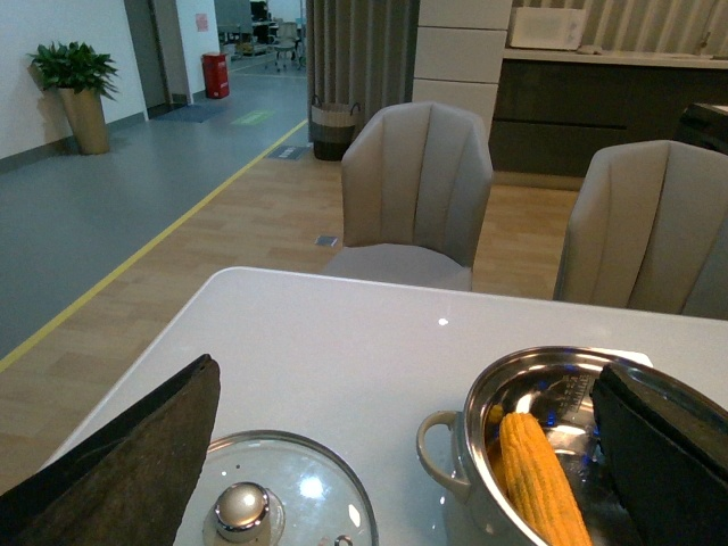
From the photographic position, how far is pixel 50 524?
2.21 inches

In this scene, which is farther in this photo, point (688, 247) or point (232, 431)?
point (688, 247)

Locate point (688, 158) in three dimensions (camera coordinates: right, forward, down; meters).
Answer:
(0.742, 1.026, -0.275)

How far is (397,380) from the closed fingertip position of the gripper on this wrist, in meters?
0.520

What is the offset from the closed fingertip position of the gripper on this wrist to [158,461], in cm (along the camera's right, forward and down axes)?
(-4.3, -2.7, 0.9)

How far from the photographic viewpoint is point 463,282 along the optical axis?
1404 millimetres

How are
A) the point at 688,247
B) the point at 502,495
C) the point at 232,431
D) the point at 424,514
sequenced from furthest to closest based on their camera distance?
the point at 688,247 → the point at 232,431 → the point at 424,514 → the point at 502,495

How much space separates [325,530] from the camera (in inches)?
16.61

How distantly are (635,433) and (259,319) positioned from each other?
674 mm

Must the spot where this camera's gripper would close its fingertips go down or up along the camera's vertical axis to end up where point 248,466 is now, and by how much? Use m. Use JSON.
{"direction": "down", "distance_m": 0.178}

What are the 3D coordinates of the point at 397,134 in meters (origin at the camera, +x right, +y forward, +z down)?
(0.103, 1.377, -0.438)

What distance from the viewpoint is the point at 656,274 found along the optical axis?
1.139 meters

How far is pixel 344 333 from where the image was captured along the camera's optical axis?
69.6 centimetres

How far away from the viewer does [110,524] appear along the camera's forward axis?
65 mm

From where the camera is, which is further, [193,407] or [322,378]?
[322,378]

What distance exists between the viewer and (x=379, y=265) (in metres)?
1.488

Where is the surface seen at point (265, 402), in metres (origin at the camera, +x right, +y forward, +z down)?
(-0.123, 0.568, 0.154)

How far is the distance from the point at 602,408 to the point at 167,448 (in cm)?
8.7

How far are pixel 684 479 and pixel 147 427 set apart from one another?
89 mm

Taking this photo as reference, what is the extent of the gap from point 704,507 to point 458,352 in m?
0.603

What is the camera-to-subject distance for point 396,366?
63.4 cm

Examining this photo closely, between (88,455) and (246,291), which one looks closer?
(88,455)

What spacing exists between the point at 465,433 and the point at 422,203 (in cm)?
116.6

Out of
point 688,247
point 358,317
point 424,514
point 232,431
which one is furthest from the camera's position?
point 688,247

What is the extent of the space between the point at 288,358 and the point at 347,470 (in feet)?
0.706

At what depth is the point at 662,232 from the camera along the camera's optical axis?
1.102 metres

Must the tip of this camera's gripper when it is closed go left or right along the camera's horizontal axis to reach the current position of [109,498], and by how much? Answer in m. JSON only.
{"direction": "left", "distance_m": 0.045}
